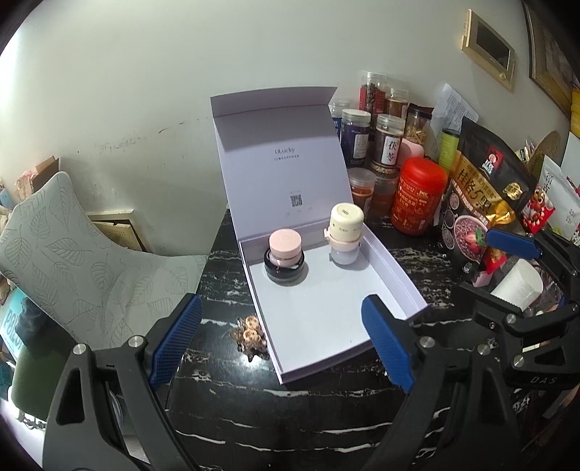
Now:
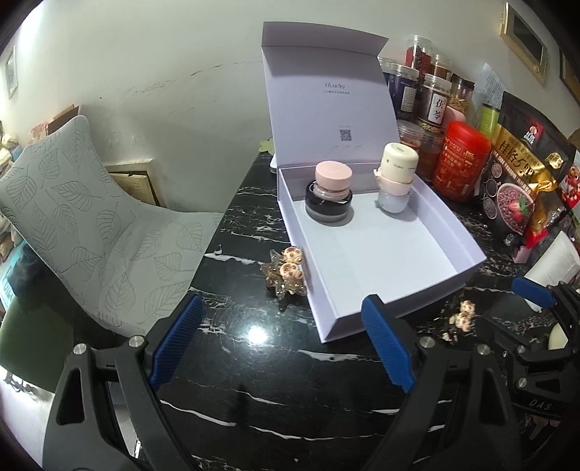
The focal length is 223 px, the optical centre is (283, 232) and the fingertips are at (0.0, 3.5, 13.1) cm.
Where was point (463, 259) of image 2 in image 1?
[409, 306]
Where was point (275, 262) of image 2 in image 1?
[240, 327]
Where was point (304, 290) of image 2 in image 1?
[264, 347]
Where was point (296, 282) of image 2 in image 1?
[256, 343]
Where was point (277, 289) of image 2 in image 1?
[243, 348]
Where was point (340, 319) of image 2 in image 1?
[285, 374]
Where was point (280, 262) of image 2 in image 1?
[243, 327]
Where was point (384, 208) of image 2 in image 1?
[336, 261]
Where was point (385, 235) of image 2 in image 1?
[335, 289]
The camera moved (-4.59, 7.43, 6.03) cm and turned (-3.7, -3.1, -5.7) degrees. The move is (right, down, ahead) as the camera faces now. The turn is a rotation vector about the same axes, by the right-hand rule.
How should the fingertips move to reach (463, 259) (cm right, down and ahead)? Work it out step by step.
Same point in image 1: (409, 306)
Lens distortion: too large to triangulate
Estimated depth ~ 22.6 cm
Right of the camera ~ 24.3 cm
Down from the camera ~ 3.7 cm
Offset = (right, down, depth) - fingertips = (24.3, 3.7, 22.6) - (0.0, 3.5, 13.1) = (24.3, 0.2, 9.5) cm
Between the fingers? no
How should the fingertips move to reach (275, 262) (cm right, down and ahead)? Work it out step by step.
Same point in image 1: (240, 327)
Lens distortion: too large to triangulate
Estimated depth ~ 23.0 cm
Right of the camera = (x - centre x) * depth / focal length = (275 - 283) * 23.0 / 223 = -0.8 cm
Down from the camera = (y - centre y) * depth / focal length = (262 - 232) * 23.0 / 223 = 3.1 cm
Offset = (right, down, depth) - fingertips = (-0.8, 3.1, 23.0) - (0.0, 3.5, 13.1) = (-0.8, -0.4, 9.9) cm
Between the fingers? no
